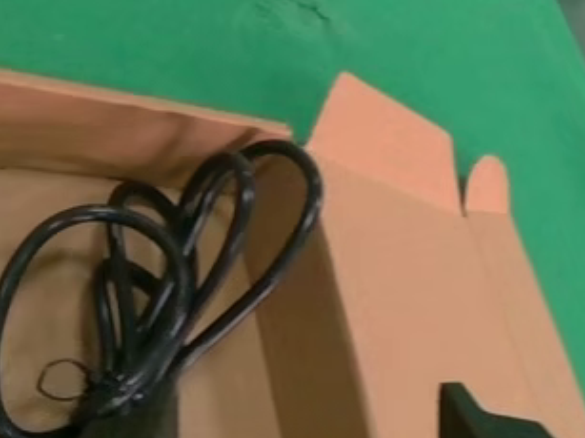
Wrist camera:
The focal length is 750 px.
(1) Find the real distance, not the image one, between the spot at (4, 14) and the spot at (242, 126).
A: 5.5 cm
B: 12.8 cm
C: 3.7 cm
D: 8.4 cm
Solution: B
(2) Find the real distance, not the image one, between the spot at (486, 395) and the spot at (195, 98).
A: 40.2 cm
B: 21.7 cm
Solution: B
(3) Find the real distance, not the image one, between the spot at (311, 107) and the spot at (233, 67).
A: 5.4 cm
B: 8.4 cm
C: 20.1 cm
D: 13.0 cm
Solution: A
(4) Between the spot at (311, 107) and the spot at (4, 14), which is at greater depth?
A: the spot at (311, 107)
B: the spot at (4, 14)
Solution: A
